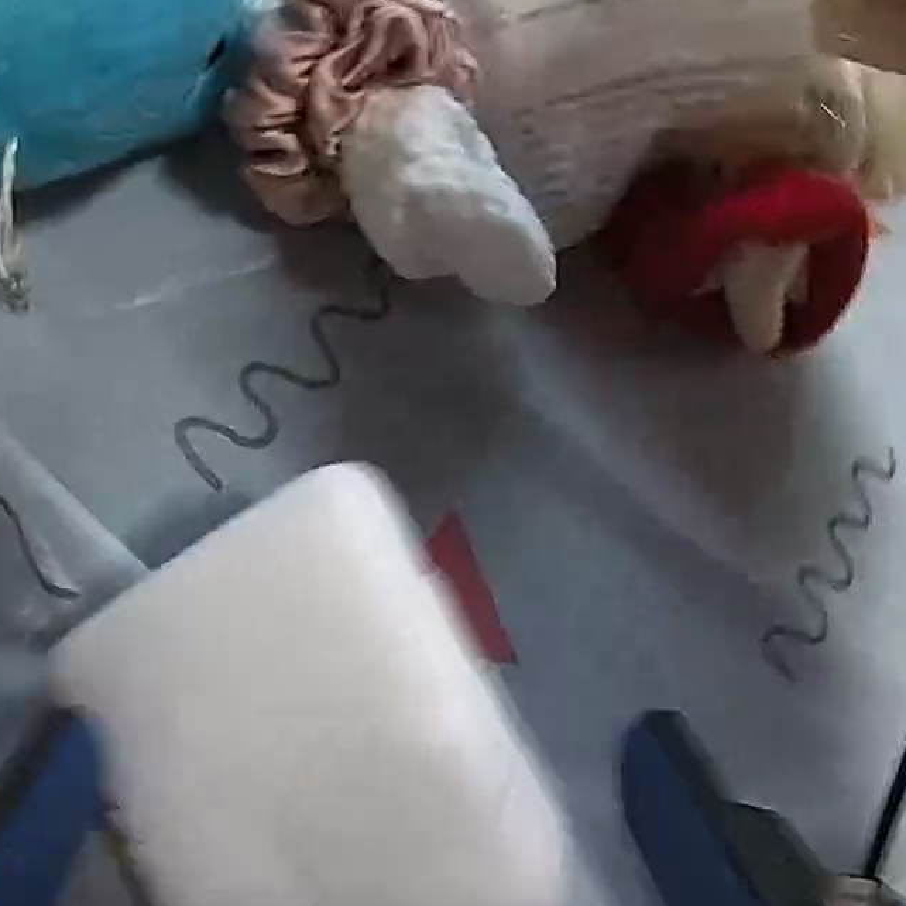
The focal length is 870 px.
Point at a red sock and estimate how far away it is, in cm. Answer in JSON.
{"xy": [747, 234], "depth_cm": 14.7}
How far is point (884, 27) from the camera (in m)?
0.09
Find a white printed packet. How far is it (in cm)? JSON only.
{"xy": [634, 9], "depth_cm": 14.4}
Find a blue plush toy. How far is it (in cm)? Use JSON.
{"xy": [69, 23], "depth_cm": 11.2}
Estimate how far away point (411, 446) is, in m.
0.16
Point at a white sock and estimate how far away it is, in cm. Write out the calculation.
Location: (457, 192)
Opposite edges: (376, 252), (502, 169)
Size in pixels = √((502 - 376)² + (252 - 169)²) = 151 px
True size ≈ 2.5 cm
Distance from the camera = focal length · true size / size in pixels = 870 · 2.5 / 151 = 14.4 cm
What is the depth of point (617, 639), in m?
0.16
